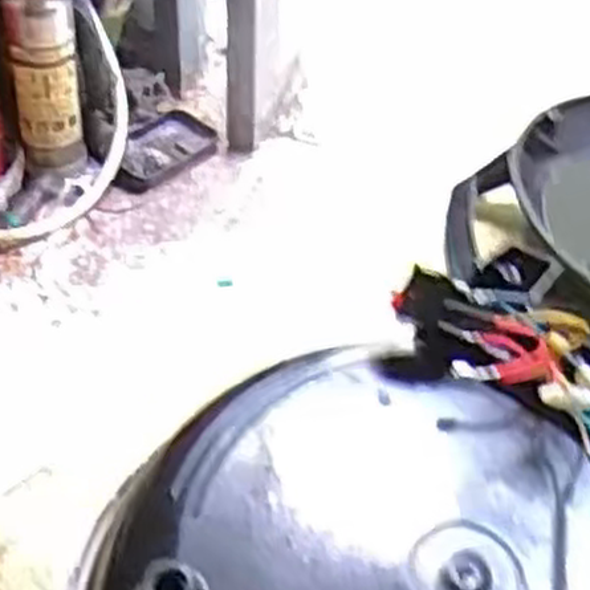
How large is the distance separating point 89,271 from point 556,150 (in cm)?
78.2

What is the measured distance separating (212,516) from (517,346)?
0.568 feet

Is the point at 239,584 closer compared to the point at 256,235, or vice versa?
the point at 239,584

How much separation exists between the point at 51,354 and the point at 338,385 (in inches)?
34.86

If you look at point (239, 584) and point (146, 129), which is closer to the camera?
point (239, 584)

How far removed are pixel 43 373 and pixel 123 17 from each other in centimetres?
60.3

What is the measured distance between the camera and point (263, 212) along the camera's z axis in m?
1.55

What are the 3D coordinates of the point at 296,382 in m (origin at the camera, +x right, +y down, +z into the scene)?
(0.001, 0.043, 0.512)

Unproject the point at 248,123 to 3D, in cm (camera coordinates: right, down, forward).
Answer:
(-6.8, -25.0, 151.5)

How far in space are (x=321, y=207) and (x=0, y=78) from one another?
1.635 ft

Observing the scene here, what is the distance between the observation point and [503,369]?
507 mm

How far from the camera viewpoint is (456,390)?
1.682ft

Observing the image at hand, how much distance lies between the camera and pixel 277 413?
49.8cm

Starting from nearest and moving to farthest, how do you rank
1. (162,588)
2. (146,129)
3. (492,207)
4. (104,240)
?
1. (162,588)
2. (492,207)
3. (104,240)
4. (146,129)

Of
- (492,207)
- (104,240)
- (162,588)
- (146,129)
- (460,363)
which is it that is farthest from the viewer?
(146,129)

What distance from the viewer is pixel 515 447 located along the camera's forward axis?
1.679 ft

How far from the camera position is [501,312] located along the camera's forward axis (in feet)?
1.69

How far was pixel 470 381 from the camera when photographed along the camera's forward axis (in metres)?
0.51

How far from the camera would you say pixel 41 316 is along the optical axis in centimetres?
132.7

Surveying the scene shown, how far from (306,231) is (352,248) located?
0.07 metres

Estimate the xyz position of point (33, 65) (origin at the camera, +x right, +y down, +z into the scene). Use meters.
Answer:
(-0.349, -0.307, 1.387)

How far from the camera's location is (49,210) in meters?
1.46
